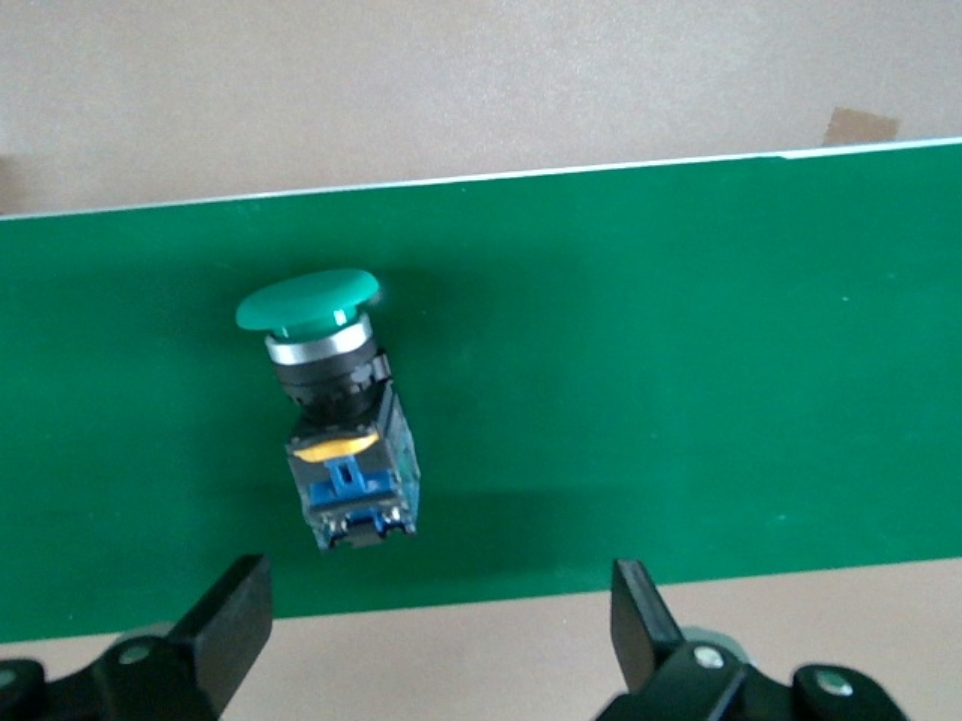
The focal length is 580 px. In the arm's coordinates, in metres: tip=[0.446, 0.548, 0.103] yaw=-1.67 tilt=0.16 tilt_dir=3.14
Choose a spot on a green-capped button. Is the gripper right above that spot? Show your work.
Green-capped button: pixel (302, 308)
Where the gripper would land: (450, 502)
Offset right in the image ~ -0.037 m
Offset up in the image ~ 0.074 m
Image right, in the arm's axes = (cos(yaw), sin(yaw)) = (cos(-1.67), sin(-1.67)) = (-0.099, -0.995)
Image up, in the arm's axes = (-sin(yaw), cos(yaw)) = (0.995, -0.099)
Move = offset right * image right + offset up * image up = -0.037 * (-0.099, -0.995) + 0.074 * (0.995, -0.099) = (0.077, 0.029) m
New position = tip + move = (0.446, 0.548) + (0.077, 0.029) = (0.523, 0.577) m
Length of the move = sqrt(0.077**2 + 0.029**2) = 0.082 m
Lined up (within 0.02 m)? 0.082 >= 0.02, so no
